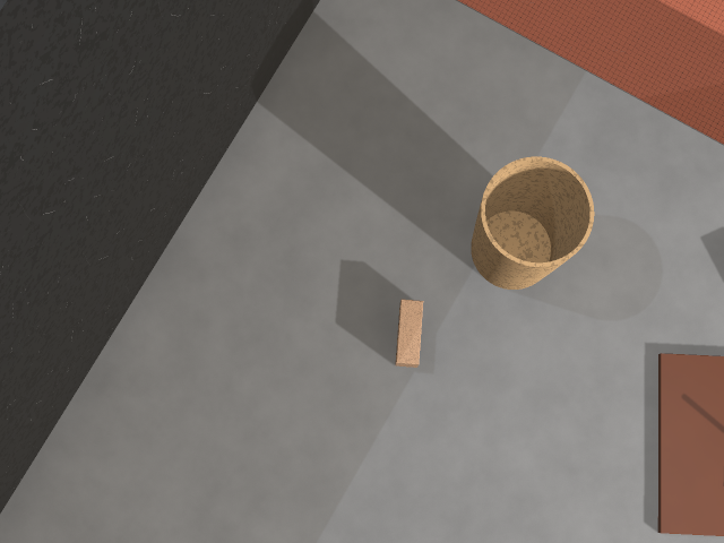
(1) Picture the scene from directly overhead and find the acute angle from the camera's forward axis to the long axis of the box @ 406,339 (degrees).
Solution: 5
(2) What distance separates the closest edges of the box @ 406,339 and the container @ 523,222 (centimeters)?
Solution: 7.0
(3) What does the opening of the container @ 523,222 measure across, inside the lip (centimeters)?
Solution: 9.7
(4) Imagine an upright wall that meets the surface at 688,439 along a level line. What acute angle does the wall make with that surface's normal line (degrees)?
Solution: 0
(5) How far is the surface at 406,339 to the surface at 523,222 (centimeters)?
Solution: 18.8
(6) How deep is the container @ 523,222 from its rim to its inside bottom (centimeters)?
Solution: 17.6
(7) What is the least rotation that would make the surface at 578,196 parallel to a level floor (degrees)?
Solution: 88
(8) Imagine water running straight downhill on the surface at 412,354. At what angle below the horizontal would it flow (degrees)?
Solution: 0
